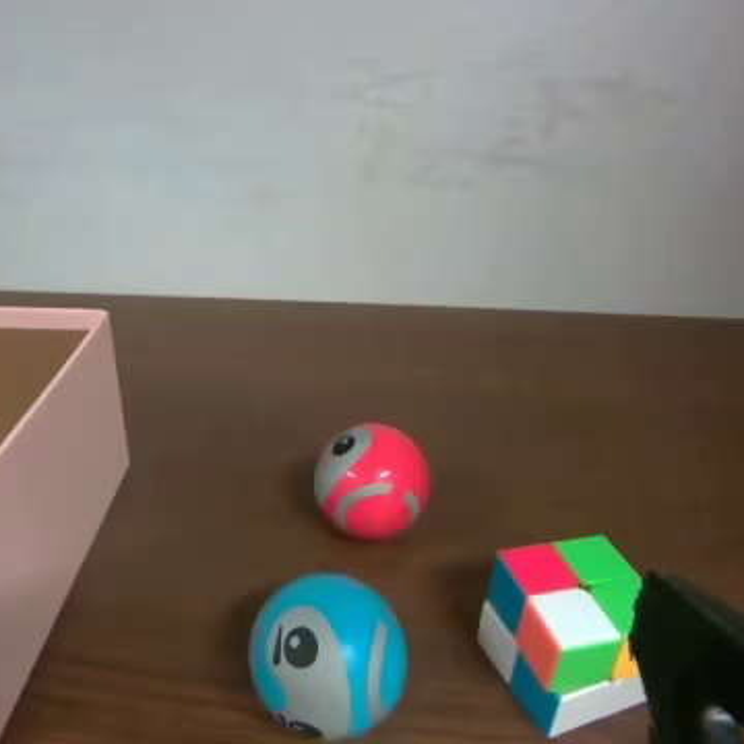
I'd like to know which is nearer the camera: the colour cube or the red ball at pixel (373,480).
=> colour cube
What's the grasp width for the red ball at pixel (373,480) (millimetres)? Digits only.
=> 57
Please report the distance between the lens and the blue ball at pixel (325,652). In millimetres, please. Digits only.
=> 232
